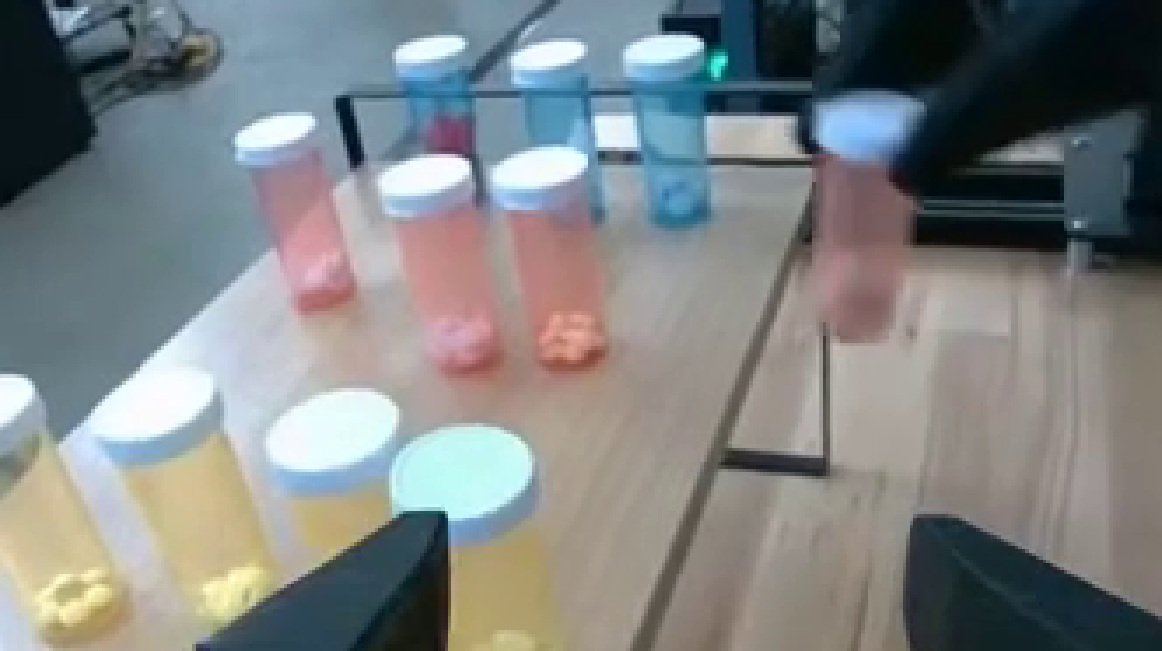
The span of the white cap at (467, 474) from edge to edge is 0.03 metres.
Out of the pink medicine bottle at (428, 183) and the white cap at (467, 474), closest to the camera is the white cap.
